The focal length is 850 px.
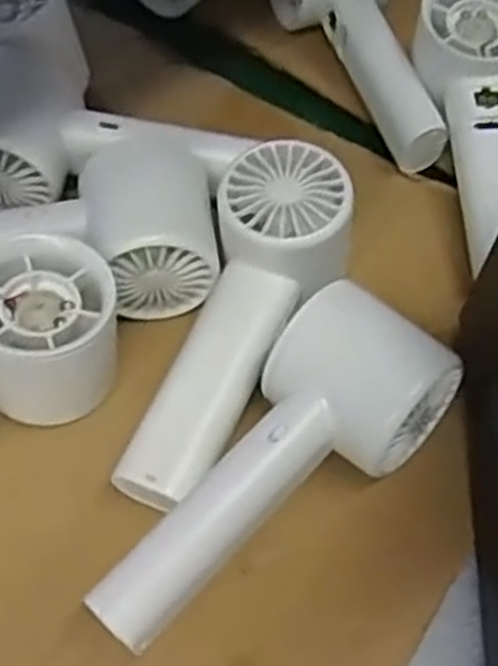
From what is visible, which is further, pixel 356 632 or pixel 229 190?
pixel 229 190

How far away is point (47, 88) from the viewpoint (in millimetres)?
387

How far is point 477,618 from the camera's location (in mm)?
299

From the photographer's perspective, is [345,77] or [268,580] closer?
[268,580]

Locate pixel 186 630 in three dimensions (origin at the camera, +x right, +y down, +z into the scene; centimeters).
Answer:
(-2.2, 10.6, 29.8)

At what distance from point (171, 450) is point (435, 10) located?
0.253 m

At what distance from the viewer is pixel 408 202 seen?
41.9 centimetres

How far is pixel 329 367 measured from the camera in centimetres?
31.0

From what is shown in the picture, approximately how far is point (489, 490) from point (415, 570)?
45mm

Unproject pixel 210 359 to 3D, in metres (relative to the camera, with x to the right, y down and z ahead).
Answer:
(-0.015, 0.010, 0.332)

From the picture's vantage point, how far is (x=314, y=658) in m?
0.289

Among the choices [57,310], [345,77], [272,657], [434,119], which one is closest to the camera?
[272,657]

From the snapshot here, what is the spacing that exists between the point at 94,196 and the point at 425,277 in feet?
0.508

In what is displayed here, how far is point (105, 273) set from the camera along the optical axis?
1.076 ft

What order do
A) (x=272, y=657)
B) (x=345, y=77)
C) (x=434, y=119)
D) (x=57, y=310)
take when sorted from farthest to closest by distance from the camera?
(x=345, y=77) > (x=434, y=119) > (x=57, y=310) > (x=272, y=657)

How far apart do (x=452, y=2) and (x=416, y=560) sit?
27.2 cm

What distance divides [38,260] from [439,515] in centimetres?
18.3

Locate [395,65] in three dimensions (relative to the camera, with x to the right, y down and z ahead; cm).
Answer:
(7.3, -13.2, 42.9)

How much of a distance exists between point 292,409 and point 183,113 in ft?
0.735

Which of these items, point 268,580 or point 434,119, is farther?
point 434,119

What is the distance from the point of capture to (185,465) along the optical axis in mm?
313

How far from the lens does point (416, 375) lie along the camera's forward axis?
0.304m

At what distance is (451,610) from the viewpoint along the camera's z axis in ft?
0.987
